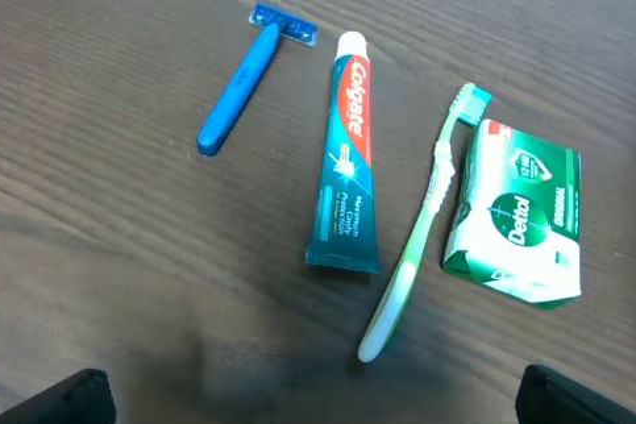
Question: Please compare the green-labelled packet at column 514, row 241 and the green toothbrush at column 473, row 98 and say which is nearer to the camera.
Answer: Should be the green-labelled packet.

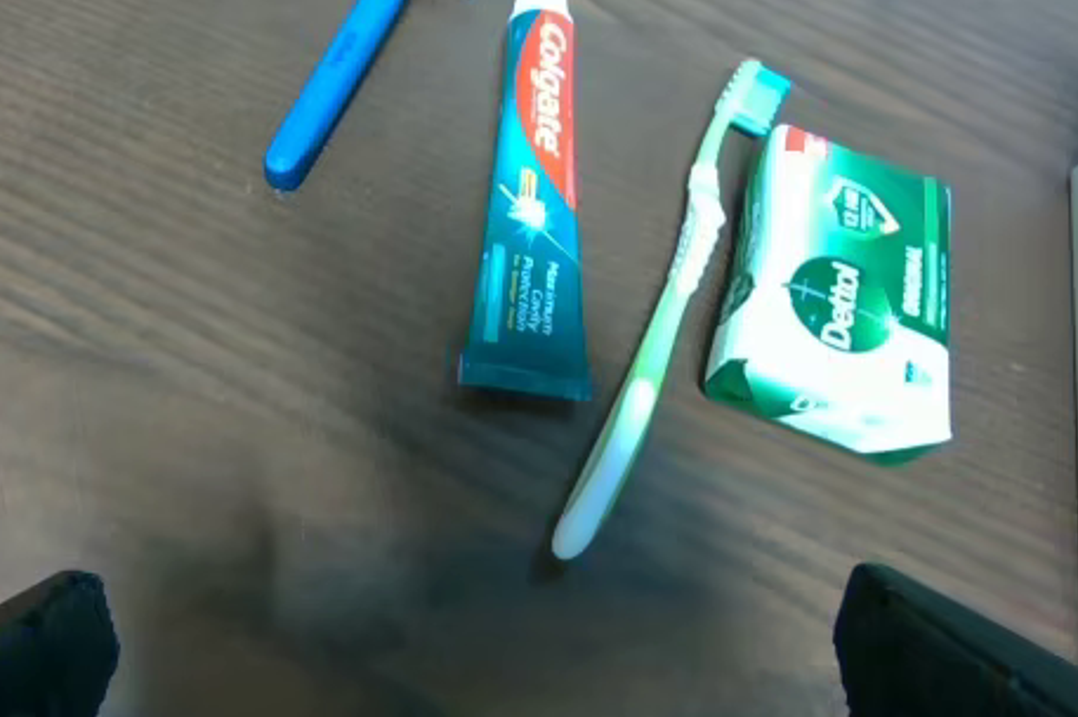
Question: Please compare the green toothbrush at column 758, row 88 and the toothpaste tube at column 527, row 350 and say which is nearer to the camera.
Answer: Should be the toothpaste tube.

